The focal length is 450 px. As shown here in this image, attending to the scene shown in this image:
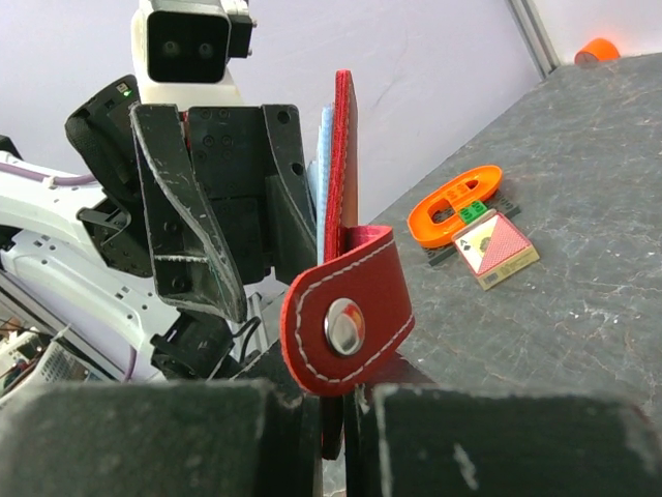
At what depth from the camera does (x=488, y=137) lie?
2.473 ft

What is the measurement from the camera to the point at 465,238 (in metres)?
0.525

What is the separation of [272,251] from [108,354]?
0.697 metres

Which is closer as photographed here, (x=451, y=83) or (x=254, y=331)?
(x=254, y=331)

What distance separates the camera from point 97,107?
0.935 feet

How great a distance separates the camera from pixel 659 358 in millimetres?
304

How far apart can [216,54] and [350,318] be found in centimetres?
21.3

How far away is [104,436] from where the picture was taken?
1.27 inches

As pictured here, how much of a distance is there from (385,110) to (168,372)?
0.580 metres

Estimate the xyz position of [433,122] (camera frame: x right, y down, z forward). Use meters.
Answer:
(0.198, -0.241, 0.851)

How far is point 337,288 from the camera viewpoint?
0.084m

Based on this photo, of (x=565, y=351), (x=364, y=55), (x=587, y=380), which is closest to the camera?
(x=587, y=380)

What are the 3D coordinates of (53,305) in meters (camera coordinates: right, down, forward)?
(-0.474, 0.098, 0.769)

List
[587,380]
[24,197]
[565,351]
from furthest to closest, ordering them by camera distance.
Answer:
[24,197], [565,351], [587,380]

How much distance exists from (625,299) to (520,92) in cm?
64.6

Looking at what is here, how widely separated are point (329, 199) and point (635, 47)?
0.808 metres

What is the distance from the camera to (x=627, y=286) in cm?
36.4

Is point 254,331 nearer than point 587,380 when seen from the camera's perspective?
No

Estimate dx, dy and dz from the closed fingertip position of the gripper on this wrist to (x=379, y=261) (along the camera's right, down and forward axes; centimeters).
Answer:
(0.9, -1.4, -5.3)

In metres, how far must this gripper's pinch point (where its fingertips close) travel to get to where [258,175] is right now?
0.129

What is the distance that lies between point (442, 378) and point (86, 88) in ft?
2.172

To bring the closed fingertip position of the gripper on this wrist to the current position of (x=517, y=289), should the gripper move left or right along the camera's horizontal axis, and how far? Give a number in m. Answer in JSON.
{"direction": "right", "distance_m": 0.185}

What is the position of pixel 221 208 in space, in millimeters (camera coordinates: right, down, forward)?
(-60, -22, 249)

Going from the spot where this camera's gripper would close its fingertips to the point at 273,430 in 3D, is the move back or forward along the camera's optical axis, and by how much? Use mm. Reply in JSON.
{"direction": "back", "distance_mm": 112}

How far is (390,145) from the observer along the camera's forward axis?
843 mm

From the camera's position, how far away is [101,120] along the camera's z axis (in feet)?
0.937

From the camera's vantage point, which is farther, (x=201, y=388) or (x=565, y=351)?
(x=565, y=351)
